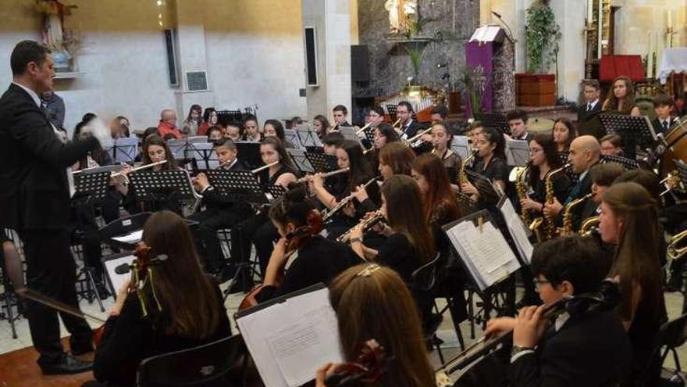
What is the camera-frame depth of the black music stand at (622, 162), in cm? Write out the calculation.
Edge pixels: (600, 156), (639, 166)
Real size across the view ≈ 33.5 cm
Size in pixels = √((639 − 600)² + (166 − 156)²) = 40 px
Focal length ≈ 690 px
Depth = focal length × real size ÷ size in pixels = 690 × 33.5 ÷ 40 = 577.9 cm
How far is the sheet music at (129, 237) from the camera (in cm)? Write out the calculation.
Edge pixels: (111, 239), (143, 230)
Real size across the view ≈ 25.4 cm
Size in pixels = √((143 − 111)² + (239 − 230)²) = 33 px
Depth = focal length × real size ÷ size in pixels = 690 × 25.4 ÷ 33 = 531.1 cm
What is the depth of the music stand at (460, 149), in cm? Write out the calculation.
Edge pixels: (462, 135), (462, 159)
Real size across the view ≈ 27.1 cm
Size in pixels = 159 − 135 = 24 px
Depth = focal length × real size ÷ size in pixels = 690 × 27.1 ÷ 24 = 779.1 cm
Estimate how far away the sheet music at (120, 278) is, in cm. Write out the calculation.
Edge pixels: (114, 254), (114, 295)
Real size across the view ≈ 21.9 cm
Size in pixels = 295 − 254 = 41 px
Depth = focal length × real size ÷ size in pixels = 690 × 21.9 ÷ 41 = 368.6 cm
